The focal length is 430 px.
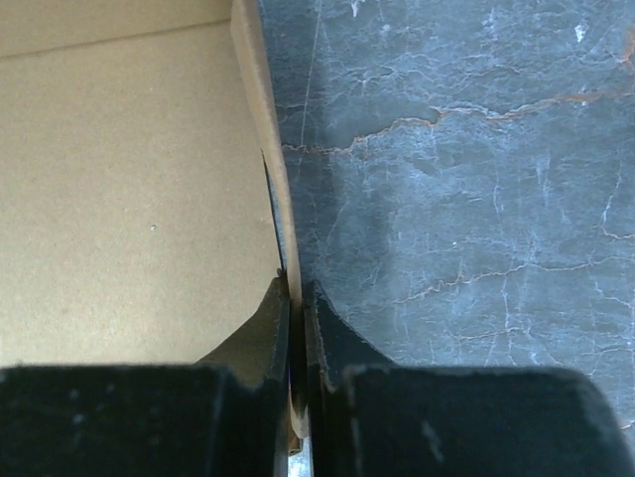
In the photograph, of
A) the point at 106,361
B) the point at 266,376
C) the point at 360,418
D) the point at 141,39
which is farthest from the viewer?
the point at 106,361

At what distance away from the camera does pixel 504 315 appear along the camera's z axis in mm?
158

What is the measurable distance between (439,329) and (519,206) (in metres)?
0.052

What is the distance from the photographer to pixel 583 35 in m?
0.140

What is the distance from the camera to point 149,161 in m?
0.143

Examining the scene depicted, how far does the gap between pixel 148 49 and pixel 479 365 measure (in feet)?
0.532

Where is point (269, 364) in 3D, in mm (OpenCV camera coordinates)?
(-9, 23, 77)

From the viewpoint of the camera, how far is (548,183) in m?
0.149

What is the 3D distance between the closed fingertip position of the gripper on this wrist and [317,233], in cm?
2.0

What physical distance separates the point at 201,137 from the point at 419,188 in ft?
0.248

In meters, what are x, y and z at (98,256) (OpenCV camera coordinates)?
(-0.078, 0.007, 0.149)

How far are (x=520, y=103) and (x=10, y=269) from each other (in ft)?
0.612

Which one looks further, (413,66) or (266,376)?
(413,66)

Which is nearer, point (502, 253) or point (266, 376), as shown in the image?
point (266, 376)

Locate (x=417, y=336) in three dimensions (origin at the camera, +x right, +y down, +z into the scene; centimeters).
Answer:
(3.7, 3.6, 16.0)

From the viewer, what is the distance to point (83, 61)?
13.7cm

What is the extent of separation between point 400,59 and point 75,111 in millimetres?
109

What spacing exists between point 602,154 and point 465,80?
2.11 inches

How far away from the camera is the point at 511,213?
0.495ft

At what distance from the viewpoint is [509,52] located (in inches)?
5.52

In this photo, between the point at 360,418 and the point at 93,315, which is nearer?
the point at 360,418

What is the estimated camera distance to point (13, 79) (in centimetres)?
13.7

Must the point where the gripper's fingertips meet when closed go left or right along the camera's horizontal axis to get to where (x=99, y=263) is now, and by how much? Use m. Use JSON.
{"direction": "left", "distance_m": 0.071}

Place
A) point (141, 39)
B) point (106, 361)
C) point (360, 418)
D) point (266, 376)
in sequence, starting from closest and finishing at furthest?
1. point (360, 418)
2. point (266, 376)
3. point (141, 39)
4. point (106, 361)

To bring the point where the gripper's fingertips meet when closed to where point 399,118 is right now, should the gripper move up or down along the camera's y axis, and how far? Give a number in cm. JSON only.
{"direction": "up", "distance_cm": 5.7}

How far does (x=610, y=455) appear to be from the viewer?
30 millimetres

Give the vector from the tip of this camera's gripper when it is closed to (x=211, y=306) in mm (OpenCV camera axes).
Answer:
(-32, 7, 5)
